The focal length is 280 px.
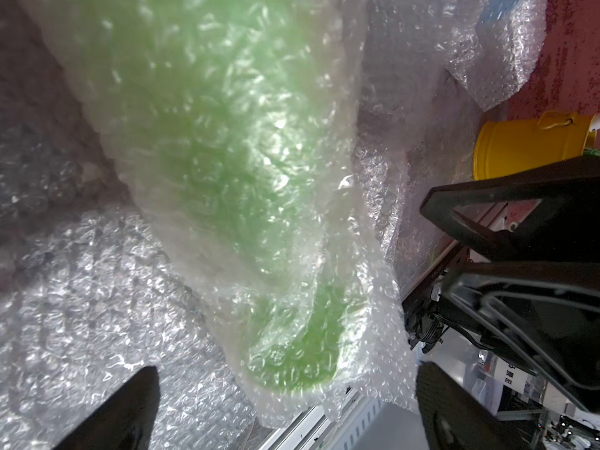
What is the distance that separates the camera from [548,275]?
0.10 metres

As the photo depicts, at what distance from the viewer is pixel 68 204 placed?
12.0 cm

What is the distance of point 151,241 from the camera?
146 millimetres

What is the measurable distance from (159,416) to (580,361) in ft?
0.71

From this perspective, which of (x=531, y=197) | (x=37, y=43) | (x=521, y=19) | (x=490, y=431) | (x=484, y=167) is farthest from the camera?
(x=484, y=167)

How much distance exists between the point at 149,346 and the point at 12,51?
14.1 cm

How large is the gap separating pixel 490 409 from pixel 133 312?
883 millimetres

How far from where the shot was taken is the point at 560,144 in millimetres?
354

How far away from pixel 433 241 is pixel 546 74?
34.6 centimetres

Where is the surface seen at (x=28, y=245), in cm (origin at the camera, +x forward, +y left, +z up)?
(11.4, 11.7, -0.8)

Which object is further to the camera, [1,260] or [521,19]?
[521,19]

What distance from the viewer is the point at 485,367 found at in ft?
2.09

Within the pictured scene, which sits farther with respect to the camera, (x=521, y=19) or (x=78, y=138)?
(x=521, y=19)

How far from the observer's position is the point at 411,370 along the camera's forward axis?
0.598 feet

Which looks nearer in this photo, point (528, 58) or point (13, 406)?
point (13, 406)

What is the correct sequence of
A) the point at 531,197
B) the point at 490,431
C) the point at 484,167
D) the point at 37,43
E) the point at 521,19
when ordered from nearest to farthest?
the point at 490,431 → the point at 37,43 → the point at 531,197 → the point at 521,19 → the point at 484,167

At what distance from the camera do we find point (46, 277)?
120 mm

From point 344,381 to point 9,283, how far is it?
0.521 ft

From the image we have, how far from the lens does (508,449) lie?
0.207 feet

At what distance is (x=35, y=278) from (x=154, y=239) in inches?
1.99

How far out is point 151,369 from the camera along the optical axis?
9.0 centimetres

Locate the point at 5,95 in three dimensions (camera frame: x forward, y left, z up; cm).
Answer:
(10.1, 11.4, 4.7)

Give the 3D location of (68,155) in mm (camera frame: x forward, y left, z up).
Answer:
(116, 102, 28)
